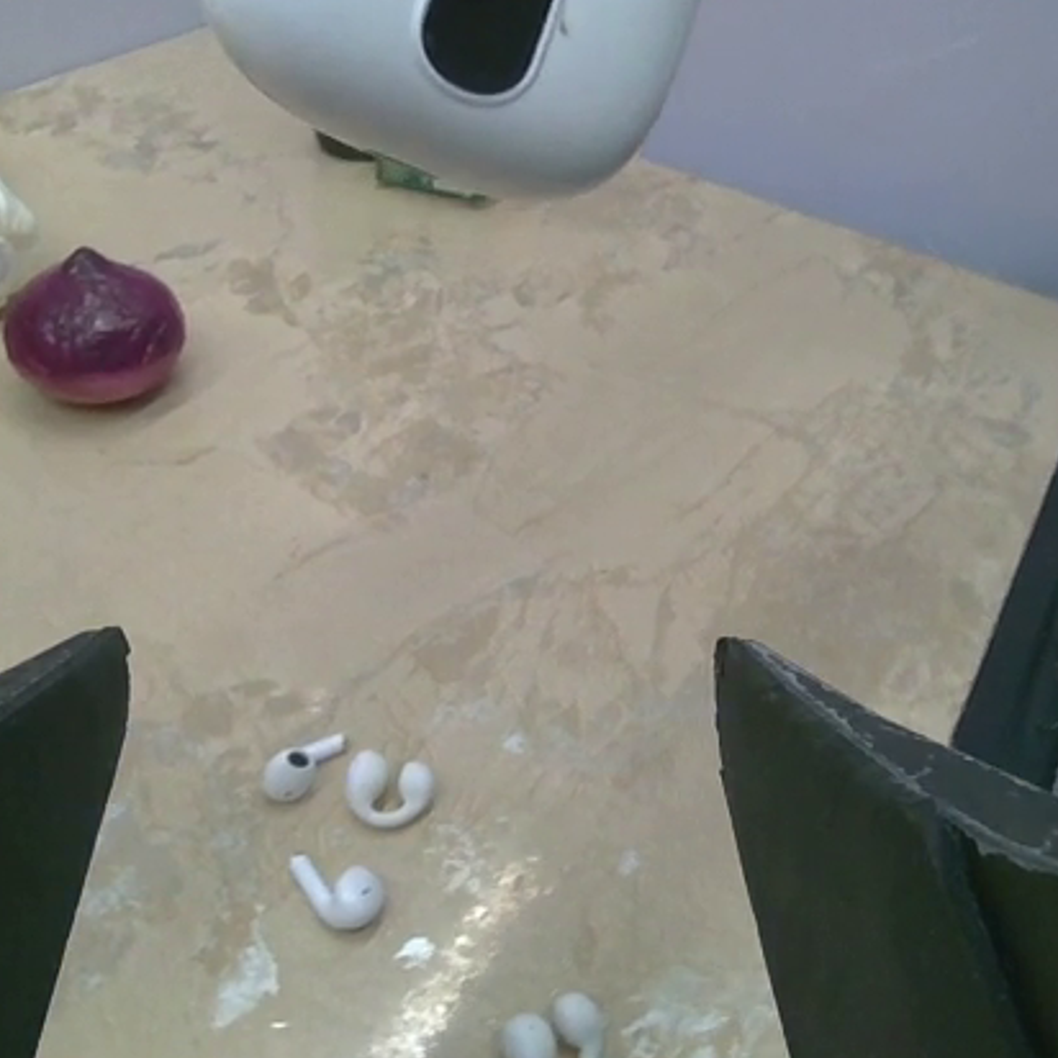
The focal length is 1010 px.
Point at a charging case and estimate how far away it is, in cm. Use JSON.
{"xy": [481, 32], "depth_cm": 10.0}
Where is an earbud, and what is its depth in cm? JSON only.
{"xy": [355, 905], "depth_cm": 28.1}
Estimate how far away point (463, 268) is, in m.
0.56
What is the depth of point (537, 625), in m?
0.38
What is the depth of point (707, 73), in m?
0.67
